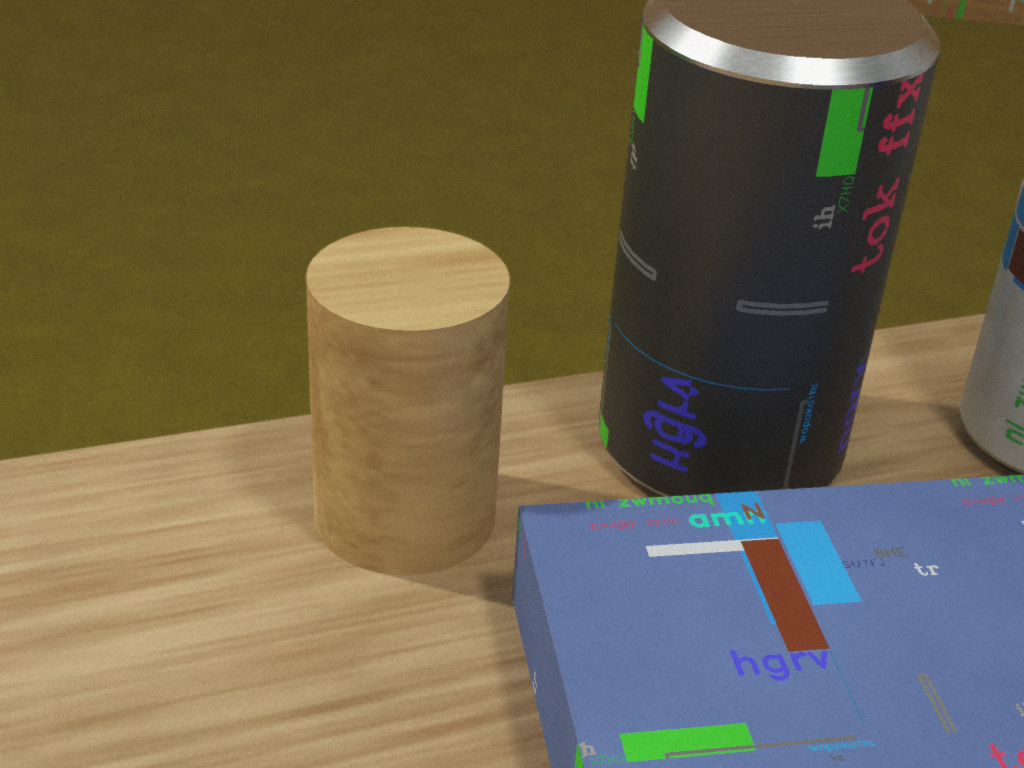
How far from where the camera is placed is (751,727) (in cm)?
26.7

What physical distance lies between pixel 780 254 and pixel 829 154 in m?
0.03

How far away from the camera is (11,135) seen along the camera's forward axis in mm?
2252

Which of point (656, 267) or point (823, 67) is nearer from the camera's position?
point (823, 67)

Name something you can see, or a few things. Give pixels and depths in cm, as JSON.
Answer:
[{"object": "can", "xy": [757, 235], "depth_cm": 31.4}]

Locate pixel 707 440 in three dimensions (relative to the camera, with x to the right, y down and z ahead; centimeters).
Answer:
(4.7, 1.4, 34.7)

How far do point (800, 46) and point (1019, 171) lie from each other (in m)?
2.20

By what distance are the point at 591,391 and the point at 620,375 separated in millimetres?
47

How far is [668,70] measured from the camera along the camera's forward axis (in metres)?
0.31

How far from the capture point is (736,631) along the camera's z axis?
0.29 meters

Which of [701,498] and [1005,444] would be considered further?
[1005,444]

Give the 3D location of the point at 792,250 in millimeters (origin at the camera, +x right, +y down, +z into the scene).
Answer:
(62, -29, 315)

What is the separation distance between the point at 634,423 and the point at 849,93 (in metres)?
0.10

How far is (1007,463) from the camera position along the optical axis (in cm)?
38.0

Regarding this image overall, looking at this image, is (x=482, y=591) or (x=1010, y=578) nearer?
(x=1010, y=578)

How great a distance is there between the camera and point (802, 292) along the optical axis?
322mm

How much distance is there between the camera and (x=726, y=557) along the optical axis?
0.31 m

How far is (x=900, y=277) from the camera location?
2.03 m
